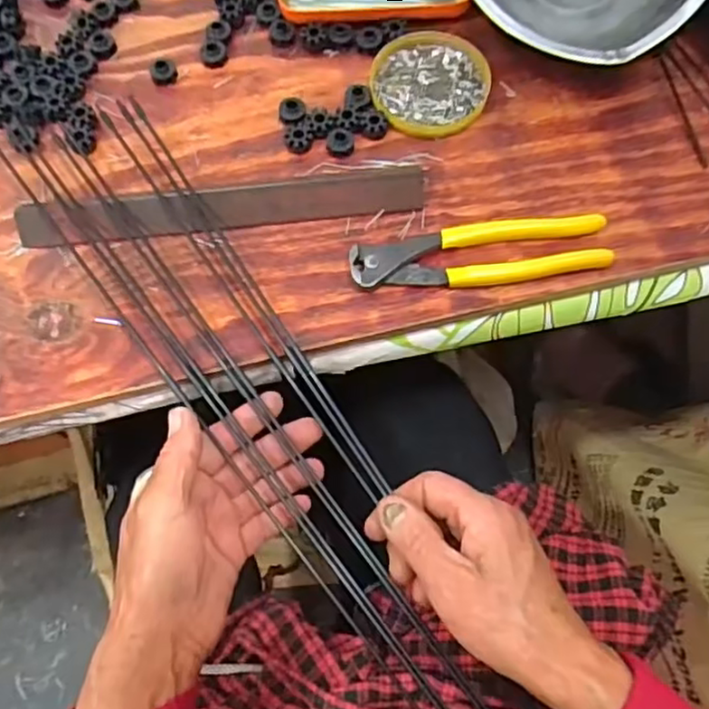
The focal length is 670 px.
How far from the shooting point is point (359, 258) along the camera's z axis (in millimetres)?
427

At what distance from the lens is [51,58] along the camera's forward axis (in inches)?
19.56

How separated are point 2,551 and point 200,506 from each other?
943 mm

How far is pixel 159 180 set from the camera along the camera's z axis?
1.488 feet

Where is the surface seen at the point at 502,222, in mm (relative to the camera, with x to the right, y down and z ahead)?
(98, -88, 443)

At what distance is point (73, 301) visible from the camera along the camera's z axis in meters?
0.43

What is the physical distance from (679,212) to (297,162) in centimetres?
26.2

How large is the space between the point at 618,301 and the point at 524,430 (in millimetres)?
742

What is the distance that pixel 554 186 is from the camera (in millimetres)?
459

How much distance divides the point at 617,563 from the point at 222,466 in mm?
295

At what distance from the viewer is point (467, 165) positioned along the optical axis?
1.521 ft

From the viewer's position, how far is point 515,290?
43.0cm

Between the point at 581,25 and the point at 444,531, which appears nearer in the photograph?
the point at 444,531

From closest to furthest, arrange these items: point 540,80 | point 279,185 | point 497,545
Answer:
point 497,545
point 279,185
point 540,80

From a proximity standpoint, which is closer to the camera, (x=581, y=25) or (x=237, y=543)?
(x=237, y=543)

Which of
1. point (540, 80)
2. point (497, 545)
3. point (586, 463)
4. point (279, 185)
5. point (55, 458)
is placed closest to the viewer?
point (497, 545)

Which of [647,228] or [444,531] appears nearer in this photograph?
[444,531]

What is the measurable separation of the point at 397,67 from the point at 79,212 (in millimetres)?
248

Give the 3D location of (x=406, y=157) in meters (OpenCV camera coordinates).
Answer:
(0.036, -0.137, 0.466)

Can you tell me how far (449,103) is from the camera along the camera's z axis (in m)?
0.48

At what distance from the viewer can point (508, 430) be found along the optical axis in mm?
1161

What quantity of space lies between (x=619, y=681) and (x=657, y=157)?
0.34 metres

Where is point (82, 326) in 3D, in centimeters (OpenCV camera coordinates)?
(-17.3, -1.8, 42.6)
